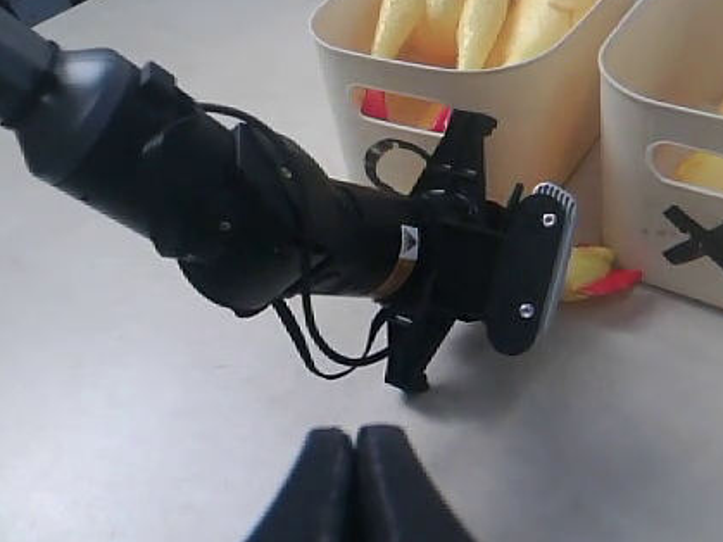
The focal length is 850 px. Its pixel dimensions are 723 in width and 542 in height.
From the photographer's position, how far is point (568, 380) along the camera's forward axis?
1.649ft

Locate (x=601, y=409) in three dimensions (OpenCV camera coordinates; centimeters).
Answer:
(13.6, 7.9, 48.4)

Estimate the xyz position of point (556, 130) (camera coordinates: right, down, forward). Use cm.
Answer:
(13.3, -9.6, 58.1)

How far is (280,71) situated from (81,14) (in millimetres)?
319

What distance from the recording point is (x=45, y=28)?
98.3cm

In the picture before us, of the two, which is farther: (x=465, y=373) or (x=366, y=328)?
(x=366, y=328)

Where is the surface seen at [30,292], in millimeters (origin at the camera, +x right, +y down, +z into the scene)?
(-246, 16, 633)

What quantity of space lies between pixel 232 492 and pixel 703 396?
0.269m

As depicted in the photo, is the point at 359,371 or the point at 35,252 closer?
the point at 359,371

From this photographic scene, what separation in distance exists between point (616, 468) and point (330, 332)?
19.8 centimetres

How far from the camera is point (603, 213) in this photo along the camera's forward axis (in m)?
0.554

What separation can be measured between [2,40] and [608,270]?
1.237ft

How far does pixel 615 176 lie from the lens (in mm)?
510

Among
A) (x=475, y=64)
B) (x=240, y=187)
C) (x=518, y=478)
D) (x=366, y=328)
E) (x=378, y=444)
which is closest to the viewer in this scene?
(x=378, y=444)

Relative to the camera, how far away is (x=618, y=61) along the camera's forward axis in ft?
1.664

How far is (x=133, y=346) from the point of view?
0.576 metres

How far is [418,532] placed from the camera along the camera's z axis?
0.087 metres

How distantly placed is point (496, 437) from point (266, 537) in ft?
1.338

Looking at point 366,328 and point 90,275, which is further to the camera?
point 90,275

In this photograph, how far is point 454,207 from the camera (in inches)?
16.53

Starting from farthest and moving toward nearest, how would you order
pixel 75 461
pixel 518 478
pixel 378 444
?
pixel 75 461, pixel 518 478, pixel 378 444

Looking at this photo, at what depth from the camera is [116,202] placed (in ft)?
1.037

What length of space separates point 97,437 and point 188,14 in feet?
1.925
